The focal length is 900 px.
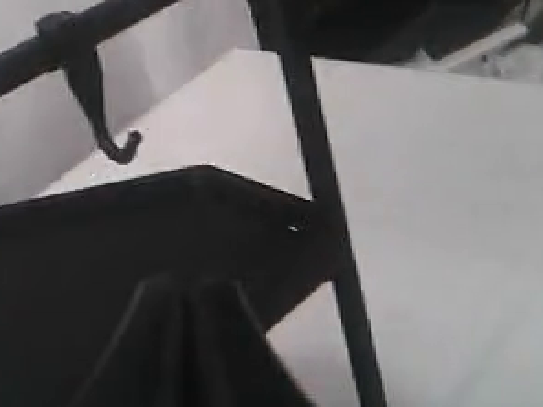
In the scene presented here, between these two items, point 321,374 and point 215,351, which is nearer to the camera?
point 215,351

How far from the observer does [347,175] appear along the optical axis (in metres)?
0.82

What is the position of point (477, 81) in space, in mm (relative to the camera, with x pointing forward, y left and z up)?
(920, -204, 123)

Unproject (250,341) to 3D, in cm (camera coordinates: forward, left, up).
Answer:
(9.9, 0.2, -1.5)

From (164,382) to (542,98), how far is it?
825mm

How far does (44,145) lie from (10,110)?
0.06 m

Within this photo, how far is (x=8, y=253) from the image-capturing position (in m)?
0.49

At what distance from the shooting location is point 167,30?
1.05m

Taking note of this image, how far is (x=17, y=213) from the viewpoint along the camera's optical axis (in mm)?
508

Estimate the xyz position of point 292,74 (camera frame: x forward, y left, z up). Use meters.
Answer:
(0.355, -0.009, 0.051)

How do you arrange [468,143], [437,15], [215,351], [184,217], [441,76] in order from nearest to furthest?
[215,351] → [184,217] → [468,143] → [441,76] → [437,15]

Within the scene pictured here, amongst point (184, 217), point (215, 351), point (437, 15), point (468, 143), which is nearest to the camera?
point (215, 351)

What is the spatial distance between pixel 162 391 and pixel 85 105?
21.8 cm

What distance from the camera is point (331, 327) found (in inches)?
25.77

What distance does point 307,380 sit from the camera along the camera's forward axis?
0.61 metres

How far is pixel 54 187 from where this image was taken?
3.105ft

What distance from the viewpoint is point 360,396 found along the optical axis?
19.05 inches

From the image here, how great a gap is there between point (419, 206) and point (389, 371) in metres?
0.19

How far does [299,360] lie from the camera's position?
0.63 m

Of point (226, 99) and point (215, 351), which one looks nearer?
point (215, 351)

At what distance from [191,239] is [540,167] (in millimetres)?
410

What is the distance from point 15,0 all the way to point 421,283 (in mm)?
492

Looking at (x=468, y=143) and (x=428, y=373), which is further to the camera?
(x=468, y=143)
